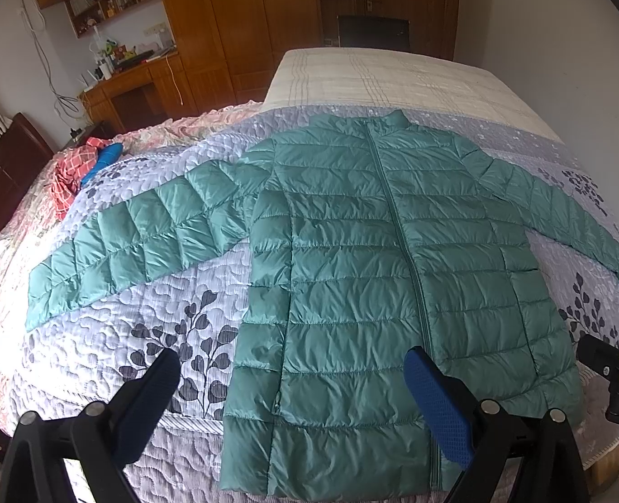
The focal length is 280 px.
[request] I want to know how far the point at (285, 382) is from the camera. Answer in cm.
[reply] It's 24.6 cm away.
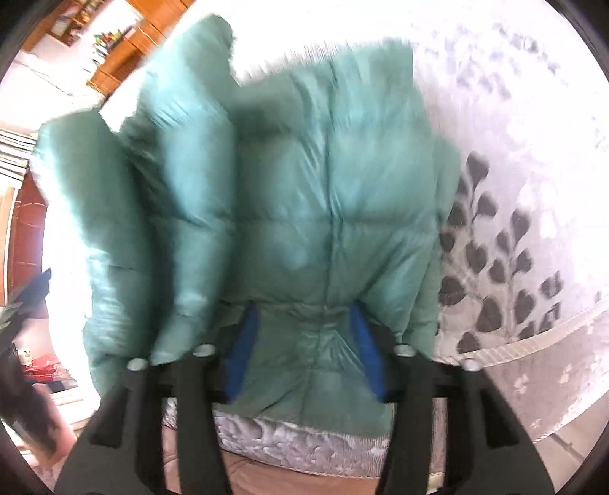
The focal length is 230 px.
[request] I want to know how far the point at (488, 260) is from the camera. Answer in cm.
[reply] It's 12.7 cm away.
